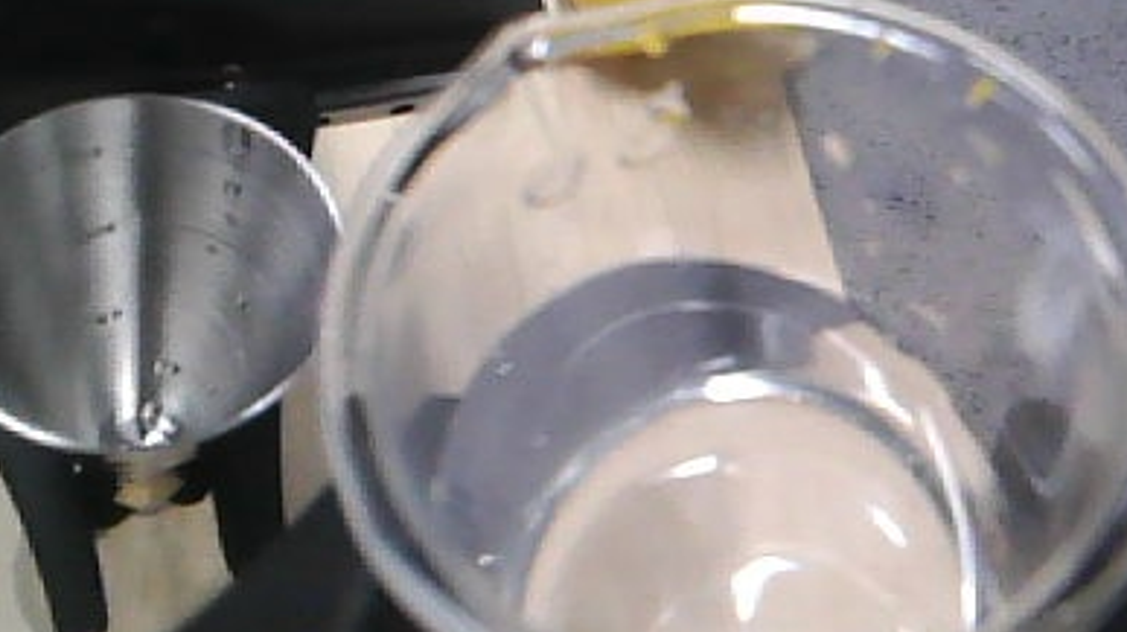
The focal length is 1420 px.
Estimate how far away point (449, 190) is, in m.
0.100
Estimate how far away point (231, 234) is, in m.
0.183
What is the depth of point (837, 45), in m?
0.105
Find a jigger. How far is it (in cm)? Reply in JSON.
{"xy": [129, 272], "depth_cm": 18.4}
